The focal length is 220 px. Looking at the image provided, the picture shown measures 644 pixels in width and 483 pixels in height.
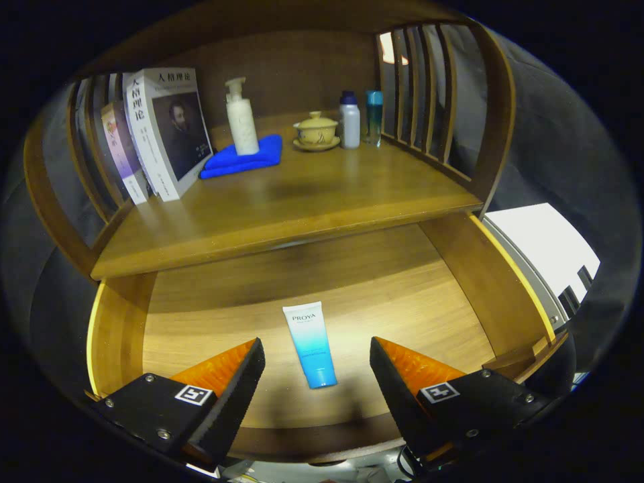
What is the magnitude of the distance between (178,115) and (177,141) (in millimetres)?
56

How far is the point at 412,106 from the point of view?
0.295 m

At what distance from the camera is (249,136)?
326 mm

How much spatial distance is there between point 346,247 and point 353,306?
102mm

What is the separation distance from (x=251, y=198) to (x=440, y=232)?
27.3cm

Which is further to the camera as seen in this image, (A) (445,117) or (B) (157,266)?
(A) (445,117)

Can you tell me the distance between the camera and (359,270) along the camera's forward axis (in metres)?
0.293

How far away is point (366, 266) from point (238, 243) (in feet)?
0.576

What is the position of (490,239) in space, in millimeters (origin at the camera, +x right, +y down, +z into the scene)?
(201, -6, 206)

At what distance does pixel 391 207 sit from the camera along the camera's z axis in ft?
0.758

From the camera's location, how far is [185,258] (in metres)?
0.188

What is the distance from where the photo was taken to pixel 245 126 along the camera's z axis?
1.014 ft

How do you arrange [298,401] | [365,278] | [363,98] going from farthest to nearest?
[363,98] > [365,278] > [298,401]

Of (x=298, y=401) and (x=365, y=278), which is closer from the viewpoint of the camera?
(x=298, y=401)

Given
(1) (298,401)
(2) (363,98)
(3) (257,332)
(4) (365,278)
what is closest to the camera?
(1) (298,401)

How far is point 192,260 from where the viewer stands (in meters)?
0.191

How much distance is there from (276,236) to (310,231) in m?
0.032

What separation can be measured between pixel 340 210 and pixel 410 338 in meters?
0.190

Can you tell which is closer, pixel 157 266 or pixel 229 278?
pixel 157 266

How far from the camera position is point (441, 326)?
22.8 cm

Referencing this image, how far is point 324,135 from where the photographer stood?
33.2cm

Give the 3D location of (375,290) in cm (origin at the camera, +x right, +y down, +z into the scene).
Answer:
(6.9, 7.2, 27.2)

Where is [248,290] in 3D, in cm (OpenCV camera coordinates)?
(-9.8, 7.5, 27.6)
